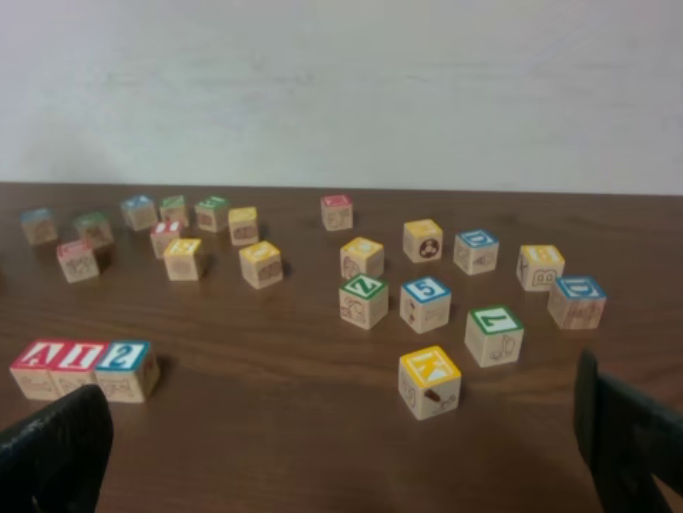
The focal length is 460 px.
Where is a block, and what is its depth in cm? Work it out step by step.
Location: (429, 371)
Edges: (419, 351), (440, 412)
Size in pixels = sqrt((440 - 419)**2 + (412 - 351)**2) = 65 px
Real size ~ 4.0 cm
Distance = focal length * real size / size in pixels = 460 * 4.0 / 65 = 28.3 cm
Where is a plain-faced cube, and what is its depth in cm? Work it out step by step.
Location: (576, 299)
Edges: (576, 277), (576, 328)
Size in pixels = 328 - 277 = 51 px
Real size ~ 4.1 cm
Distance = focal length * real size / size in pixels = 460 * 4.1 / 51 = 37.0 cm
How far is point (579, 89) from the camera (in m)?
0.527
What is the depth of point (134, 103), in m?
0.622
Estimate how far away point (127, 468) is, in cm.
28.1
